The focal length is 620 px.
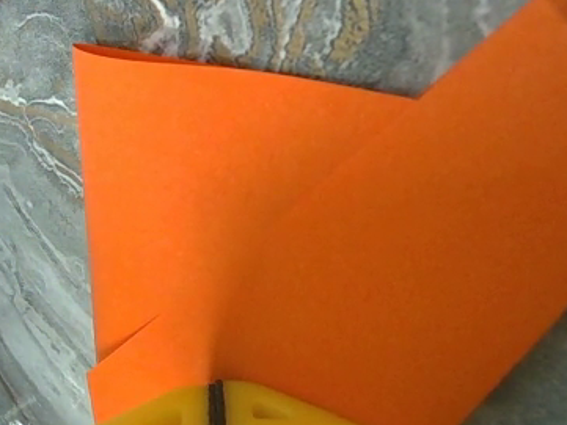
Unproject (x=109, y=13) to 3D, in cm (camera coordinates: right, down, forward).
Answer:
(-2.5, -2.9, 8.5)

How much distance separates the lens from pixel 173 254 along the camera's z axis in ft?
0.300

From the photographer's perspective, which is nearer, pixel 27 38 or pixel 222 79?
pixel 222 79

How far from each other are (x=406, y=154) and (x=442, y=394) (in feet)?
0.091

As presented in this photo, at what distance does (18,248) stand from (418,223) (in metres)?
0.090

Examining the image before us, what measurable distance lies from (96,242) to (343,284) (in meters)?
0.047

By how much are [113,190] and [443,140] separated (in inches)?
2.13

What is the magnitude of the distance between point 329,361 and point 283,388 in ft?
0.033

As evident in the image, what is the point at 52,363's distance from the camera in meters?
0.130

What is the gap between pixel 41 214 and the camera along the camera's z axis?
0.114 meters

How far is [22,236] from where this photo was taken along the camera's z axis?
121mm

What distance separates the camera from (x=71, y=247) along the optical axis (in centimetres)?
11.1

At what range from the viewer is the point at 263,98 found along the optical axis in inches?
2.88

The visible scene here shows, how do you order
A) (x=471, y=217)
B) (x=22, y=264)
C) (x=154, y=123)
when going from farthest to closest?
(x=22, y=264), (x=154, y=123), (x=471, y=217)

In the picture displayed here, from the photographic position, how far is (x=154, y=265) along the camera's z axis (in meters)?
0.095

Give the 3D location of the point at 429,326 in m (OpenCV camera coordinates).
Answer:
(0.016, 0.012, 0.070)

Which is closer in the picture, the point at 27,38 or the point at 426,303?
the point at 426,303

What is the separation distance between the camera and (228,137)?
0.257 ft

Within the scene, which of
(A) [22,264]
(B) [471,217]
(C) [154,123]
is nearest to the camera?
(B) [471,217]

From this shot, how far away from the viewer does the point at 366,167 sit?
6.8cm

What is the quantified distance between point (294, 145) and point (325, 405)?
0.115 feet

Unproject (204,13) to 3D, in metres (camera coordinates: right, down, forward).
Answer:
(-0.010, -0.025, 0.075)

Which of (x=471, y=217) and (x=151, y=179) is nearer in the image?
(x=471, y=217)
